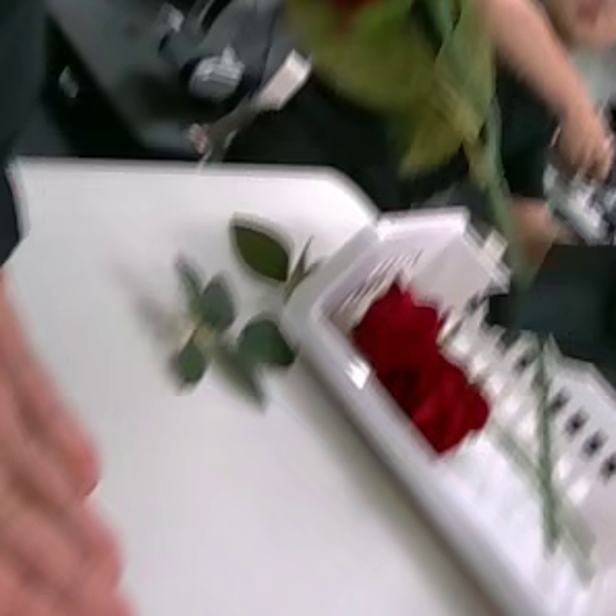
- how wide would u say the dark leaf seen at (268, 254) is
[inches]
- Roughly 2.1 inches.
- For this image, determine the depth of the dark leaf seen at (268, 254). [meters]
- Roughly 0.707 meters.
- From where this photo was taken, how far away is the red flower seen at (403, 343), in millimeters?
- Roughly 651 millimeters.
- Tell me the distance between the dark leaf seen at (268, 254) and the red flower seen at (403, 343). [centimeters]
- Roughly 14.1 centimeters.
